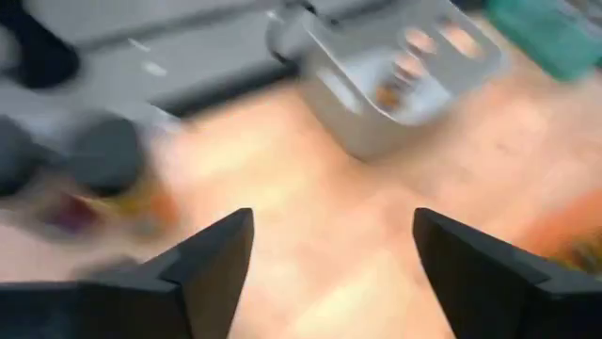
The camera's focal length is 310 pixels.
fingertips to the dark-lidded jar near <109, 168> under 6cm? (yes/no)
=> no
